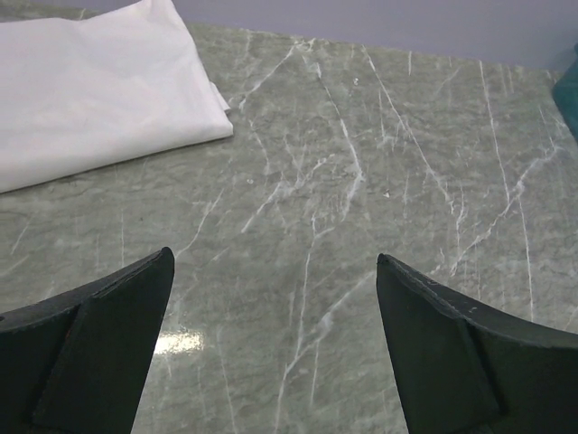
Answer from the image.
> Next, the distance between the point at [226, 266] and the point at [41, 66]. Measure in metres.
0.302
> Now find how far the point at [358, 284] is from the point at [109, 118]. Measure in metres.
0.323
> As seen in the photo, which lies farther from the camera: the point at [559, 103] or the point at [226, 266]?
point at [559, 103]
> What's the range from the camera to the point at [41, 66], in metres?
0.386
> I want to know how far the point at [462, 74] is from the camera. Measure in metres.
0.617
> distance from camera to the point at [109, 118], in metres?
0.371
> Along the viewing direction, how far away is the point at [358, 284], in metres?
0.394
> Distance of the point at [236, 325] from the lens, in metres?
0.345
